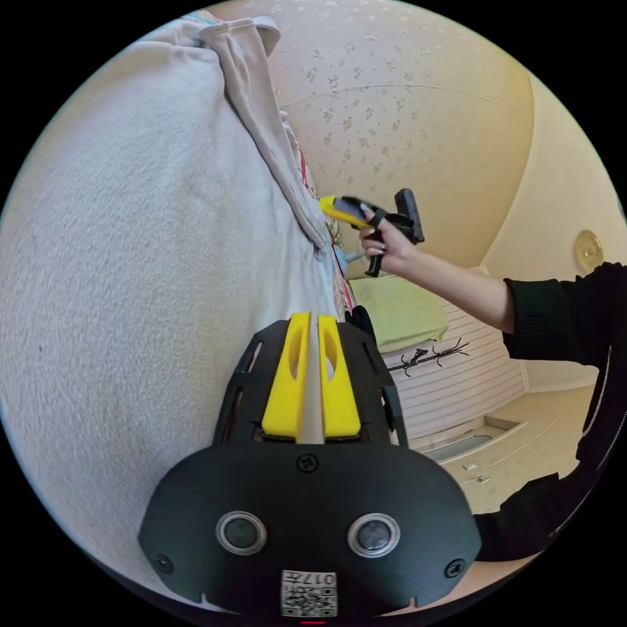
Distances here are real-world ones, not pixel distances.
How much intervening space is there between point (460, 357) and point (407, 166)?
8.804 ft

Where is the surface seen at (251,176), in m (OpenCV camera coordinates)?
(-0.077, -0.172, 0.173)

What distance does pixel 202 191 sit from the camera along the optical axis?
0.089 meters

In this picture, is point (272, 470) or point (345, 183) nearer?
point (272, 470)

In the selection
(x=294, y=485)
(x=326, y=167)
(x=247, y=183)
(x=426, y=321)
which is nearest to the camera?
(x=294, y=485)

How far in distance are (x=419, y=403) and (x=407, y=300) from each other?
160.4cm

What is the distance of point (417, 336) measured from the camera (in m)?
2.340

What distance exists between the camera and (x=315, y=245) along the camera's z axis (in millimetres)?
524

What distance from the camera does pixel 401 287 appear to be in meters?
2.471

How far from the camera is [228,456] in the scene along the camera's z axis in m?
0.045

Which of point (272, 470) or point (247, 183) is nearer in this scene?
point (272, 470)

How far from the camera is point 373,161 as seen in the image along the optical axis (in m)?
1.155

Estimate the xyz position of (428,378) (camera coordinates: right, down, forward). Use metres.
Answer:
(1.732, 0.892, 2.429)

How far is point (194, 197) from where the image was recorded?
0.083 meters

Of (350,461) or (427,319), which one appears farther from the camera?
(427,319)

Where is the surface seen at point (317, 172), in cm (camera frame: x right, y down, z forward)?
(1.3, -121.2, 122.8)

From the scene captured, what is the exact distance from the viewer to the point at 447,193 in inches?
54.46

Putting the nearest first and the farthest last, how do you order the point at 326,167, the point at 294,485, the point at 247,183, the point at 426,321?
the point at 294,485 < the point at 247,183 < the point at 326,167 < the point at 426,321

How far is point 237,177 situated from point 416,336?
2678mm

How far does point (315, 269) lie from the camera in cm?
45.7

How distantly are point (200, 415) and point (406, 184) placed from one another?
2.066m

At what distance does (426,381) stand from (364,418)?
3.037 m

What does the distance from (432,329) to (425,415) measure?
4.383ft
